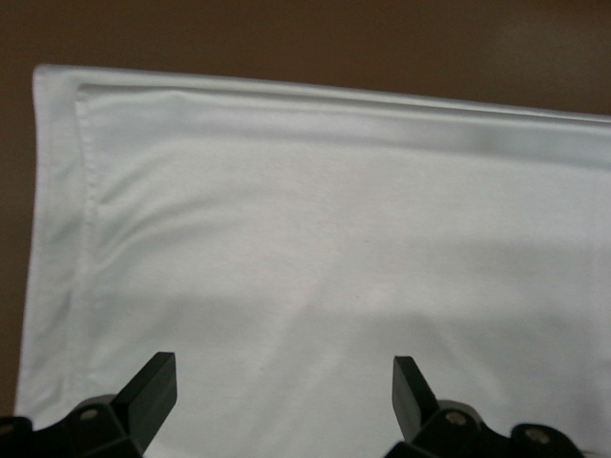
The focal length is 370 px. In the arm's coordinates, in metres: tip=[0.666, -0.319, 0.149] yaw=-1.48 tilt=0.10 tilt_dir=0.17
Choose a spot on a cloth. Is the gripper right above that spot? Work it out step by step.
Cloth: pixel (287, 236)
Spot straight below the gripper: (298, 307)
Error right in the picture ≈ -0.008 m
Error up in the picture ≈ 0.061 m
Picture right, in the arm's axes = (cos(yaw), sin(yaw)) = (cos(-1.48), sin(-1.48)) = (0.091, -0.996)
Picture up, in the arm's axes = (-sin(yaw), cos(yaw)) = (0.996, 0.091)
Move = error right × picture right + error up × picture up = -0.008 × (0.091, -0.996) + 0.061 × (0.996, 0.091) = (0.060, 0.014) m
Target = tip + move = (0.666, -0.319) + (0.060, 0.014) = (0.726, -0.305) m
Distance to move = √(0.060² + 0.014²) = 0.062 m
Lined up (within 0.02 m)? 0.062 ≥ 0.02, so no
